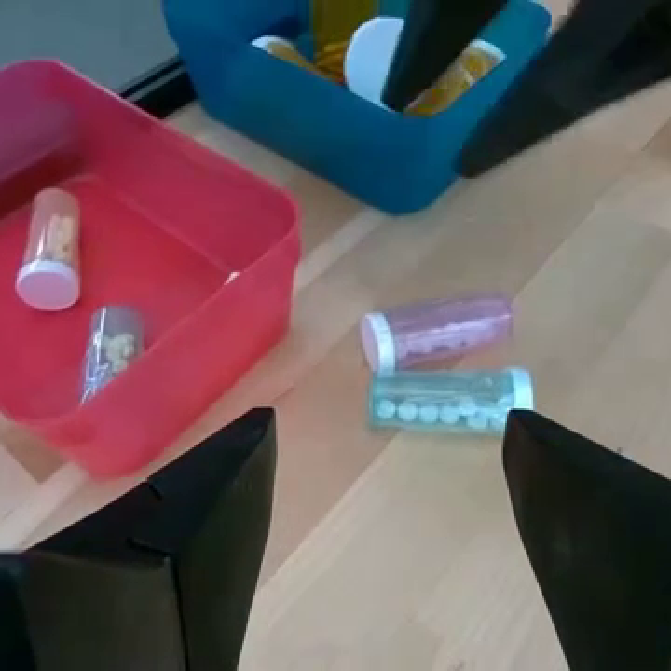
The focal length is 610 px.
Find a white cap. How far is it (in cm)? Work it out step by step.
Location: (49, 287)
Edge pixels: (15, 285), (79, 285)
Size in the image = 79 - 15 = 64 px
Physical size ≈ 2.8 cm
Depth = focal length × physical size / size in the image = 610 × 2.8 / 64 = 26.7 cm
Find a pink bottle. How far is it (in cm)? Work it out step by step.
Location: (438, 332)
Edge pixels: (431, 300), (444, 359)
Size in the image = √((444 - 431)² + (359 - 300)²) = 60 px
Physical size ≈ 2.7 cm
Depth = focal length × physical size / size in the image = 610 × 2.7 / 60 = 27.4 cm
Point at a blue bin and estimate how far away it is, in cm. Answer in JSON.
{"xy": [375, 164], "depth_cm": 30.5}
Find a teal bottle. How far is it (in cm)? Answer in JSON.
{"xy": [450, 399], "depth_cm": 24.3}
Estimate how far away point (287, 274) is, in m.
0.243
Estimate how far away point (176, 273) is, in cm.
30.5
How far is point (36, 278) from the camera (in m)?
0.273
